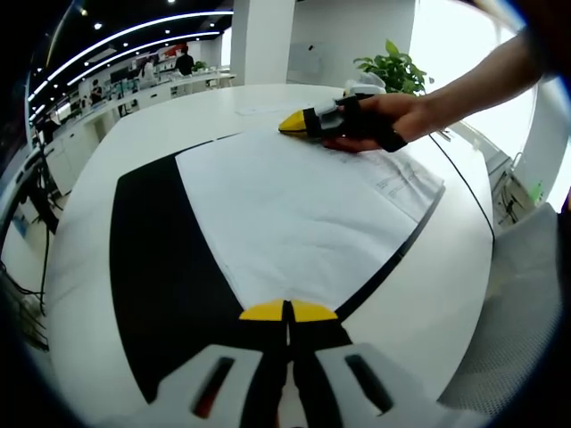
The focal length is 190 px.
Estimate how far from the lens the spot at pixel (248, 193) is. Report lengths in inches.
Its depth is about 7.8 in.
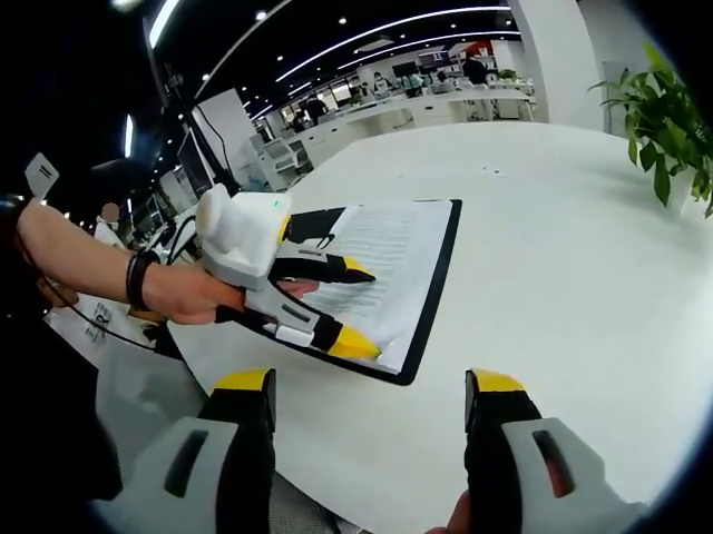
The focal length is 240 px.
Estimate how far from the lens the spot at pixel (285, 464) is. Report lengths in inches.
Its depth is about 6.4 in.
